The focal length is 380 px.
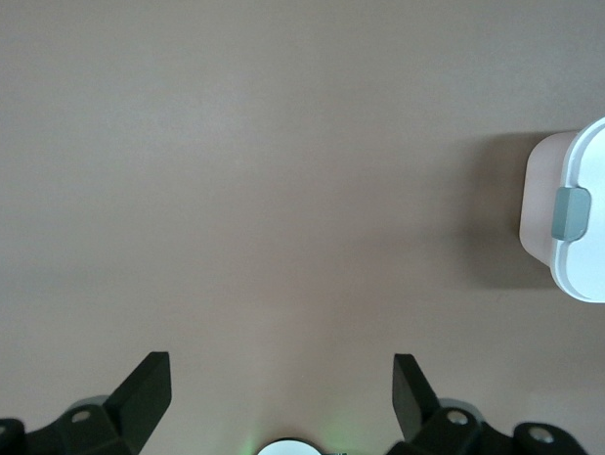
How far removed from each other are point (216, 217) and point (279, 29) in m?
0.304

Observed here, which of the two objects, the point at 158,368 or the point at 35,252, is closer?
the point at 158,368

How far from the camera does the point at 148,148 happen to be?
0.604 meters

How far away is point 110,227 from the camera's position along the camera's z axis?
63.4 cm

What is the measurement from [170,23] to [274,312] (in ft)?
1.589

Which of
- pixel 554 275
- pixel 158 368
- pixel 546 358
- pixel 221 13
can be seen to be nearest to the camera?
pixel 158 368

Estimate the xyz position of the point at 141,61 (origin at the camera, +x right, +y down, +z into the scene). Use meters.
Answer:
(-0.246, -0.253, 0.577)

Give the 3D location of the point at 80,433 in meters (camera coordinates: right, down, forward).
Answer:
(-0.058, 0.054, 0.097)

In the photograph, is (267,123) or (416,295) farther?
(416,295)

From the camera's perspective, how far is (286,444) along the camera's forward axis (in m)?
0.703

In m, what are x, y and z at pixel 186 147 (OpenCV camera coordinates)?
(-0.185, -0.127, 0.602)

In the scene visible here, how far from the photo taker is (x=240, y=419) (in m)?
0.709

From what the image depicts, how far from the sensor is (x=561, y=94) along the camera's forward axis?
56.9cm

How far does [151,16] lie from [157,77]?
87 millimetres

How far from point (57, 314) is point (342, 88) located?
2.053ft

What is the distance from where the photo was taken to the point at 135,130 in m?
0.599

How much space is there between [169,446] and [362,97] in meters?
0.730

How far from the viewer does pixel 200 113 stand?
591 millimetres

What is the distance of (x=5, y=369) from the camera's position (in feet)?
2.289

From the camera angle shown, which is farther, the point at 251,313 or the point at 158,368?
the point at 251,313

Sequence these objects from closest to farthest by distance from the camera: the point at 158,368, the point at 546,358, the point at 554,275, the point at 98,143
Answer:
the point at 158,368
the point at 554,275
the point at 98,143
the point at 546,358

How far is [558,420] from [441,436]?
800 mm

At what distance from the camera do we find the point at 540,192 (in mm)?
529
